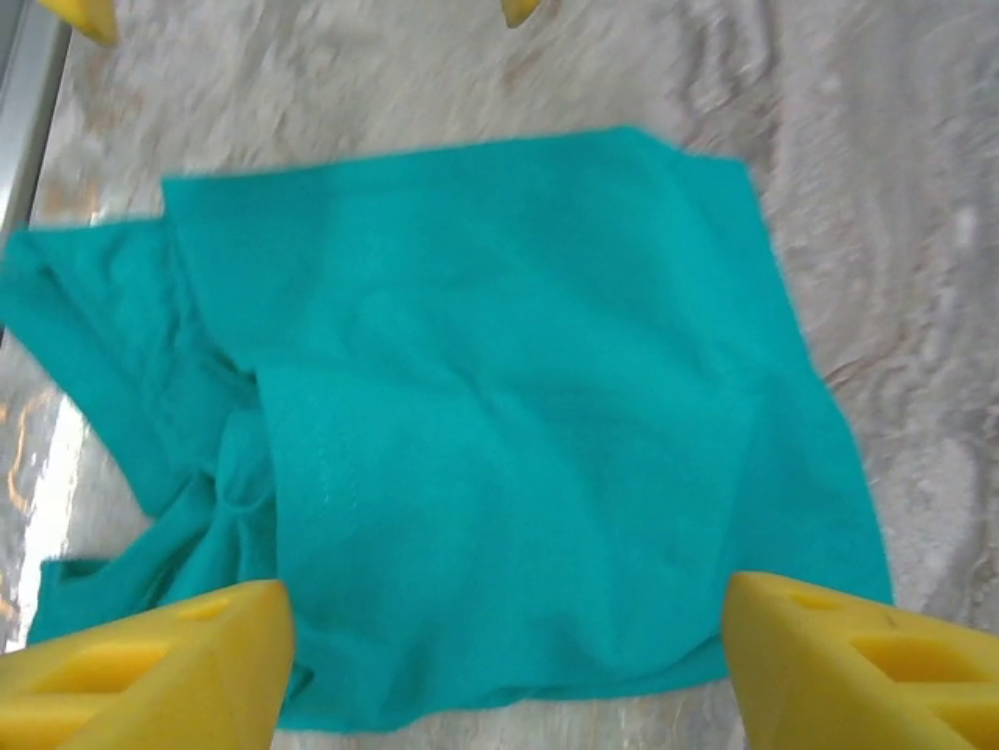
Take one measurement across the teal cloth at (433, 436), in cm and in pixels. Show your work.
True size ≈ 24.7 cm
Opposite edges: (124, 471), (827, 392)
Size in pixels = √((827 − 124)² + (471 − 392)²) = 707 px
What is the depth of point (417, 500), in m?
0.149
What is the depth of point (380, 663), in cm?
15.8
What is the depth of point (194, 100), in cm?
22.5
